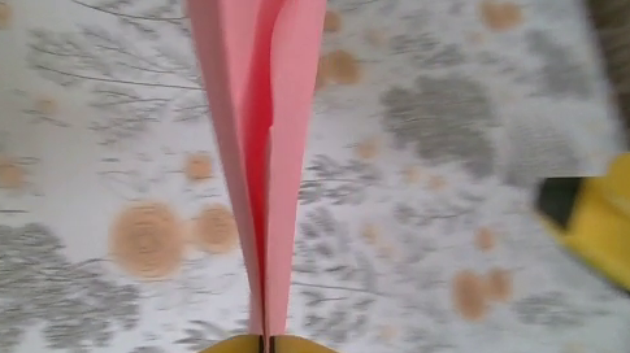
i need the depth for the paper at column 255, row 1 about 10.1 cm
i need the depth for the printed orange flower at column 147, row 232 about 27.5 cm
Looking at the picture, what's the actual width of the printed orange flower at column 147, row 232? about 4.1 cm
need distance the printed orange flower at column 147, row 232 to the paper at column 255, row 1 about 19.6 cm
